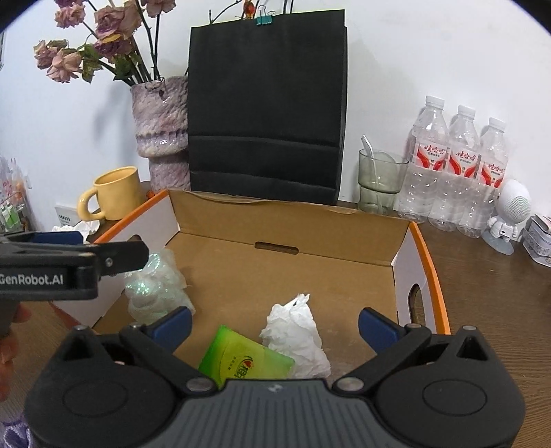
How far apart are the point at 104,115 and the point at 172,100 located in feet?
1.246

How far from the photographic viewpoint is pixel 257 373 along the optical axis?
0.164 meters

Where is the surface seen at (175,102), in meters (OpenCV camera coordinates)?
(-0.180, -0.259, 0.377)

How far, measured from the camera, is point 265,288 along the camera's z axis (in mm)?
286

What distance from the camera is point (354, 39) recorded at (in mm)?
313

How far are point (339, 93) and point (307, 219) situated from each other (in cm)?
17.3

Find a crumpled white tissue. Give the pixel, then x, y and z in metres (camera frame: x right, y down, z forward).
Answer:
(295,334), at (0.014, 0.063, 0.177)

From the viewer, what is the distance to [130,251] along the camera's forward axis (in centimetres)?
14.0

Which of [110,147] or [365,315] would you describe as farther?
[110,147]

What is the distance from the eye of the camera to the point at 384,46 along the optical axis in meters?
0.303

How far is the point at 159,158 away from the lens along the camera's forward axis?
0.435m

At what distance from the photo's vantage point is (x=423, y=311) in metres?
0.192

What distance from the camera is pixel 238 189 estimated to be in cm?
41.8

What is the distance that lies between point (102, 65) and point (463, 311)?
0.700 metres

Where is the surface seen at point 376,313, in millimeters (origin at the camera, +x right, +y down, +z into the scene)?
(51, 34, 123)

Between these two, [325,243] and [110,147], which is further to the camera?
[110,147]

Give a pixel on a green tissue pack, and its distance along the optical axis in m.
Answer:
[244,360], 0.172 m

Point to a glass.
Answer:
[378,179]

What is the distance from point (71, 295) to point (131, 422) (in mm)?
71

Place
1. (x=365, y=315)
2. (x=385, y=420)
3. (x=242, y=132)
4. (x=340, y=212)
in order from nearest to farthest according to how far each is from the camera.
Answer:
(x=385, y=420) → (x=365, y=315) → (x=340, y=212) → (x=242, y=132)
